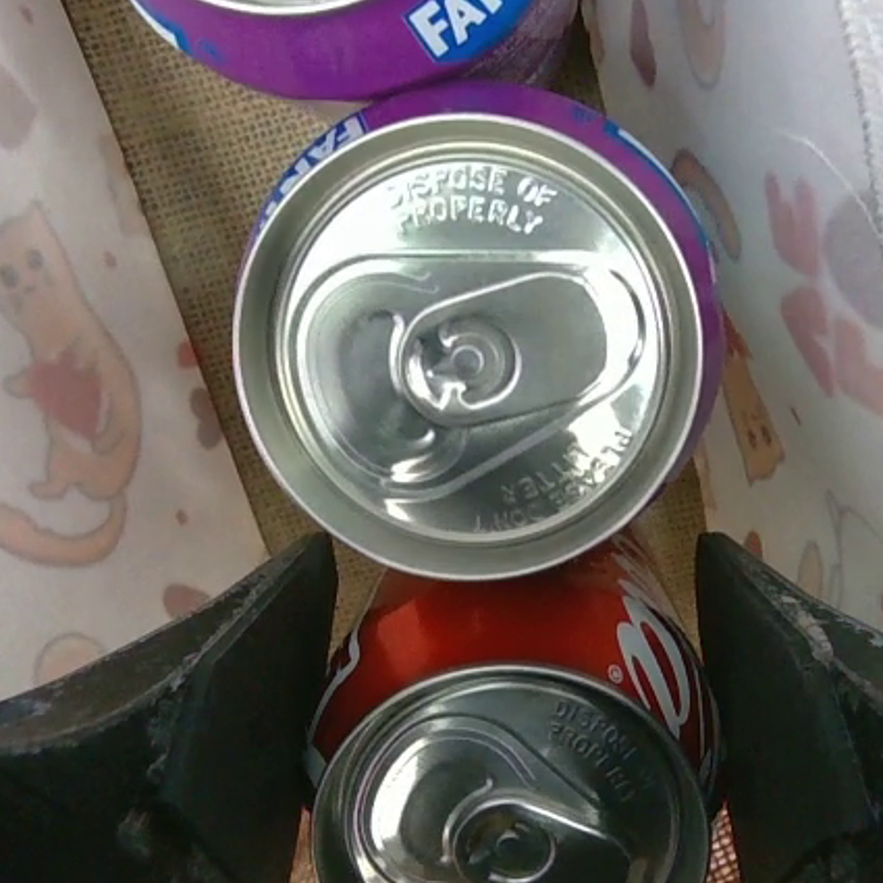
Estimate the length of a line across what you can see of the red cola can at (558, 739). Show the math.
True size ≈ 5.6 cm
Endpoints: (310, 739), (719, 739)
Size in the image = 719 - 310 = 409 px
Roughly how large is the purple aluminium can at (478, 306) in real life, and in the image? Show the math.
True size ≈ 5.9 cm
Endpoints: (478, 84), (478, 578)
Size in the image = 578 - 84 = 494 px
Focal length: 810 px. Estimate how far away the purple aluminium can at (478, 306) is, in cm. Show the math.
Distance from the camera = focal length × true size / size in the image = 810 × 5.9 / 494 = 9.7 cm
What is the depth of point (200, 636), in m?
0.097
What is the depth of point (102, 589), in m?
0.156
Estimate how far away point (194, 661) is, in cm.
8.9
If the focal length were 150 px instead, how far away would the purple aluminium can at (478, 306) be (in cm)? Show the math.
Distance from the camera = focal length × true size / size in the image = 150 × 5.9 / 494 = 1.8 cm
